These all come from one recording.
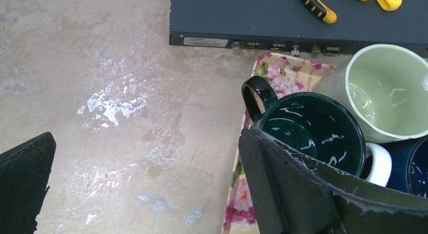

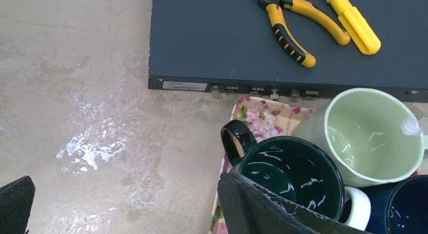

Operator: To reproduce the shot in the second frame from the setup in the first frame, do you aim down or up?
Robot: Up
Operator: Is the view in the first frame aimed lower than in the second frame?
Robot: Yes
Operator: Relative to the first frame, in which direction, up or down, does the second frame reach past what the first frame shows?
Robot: Up
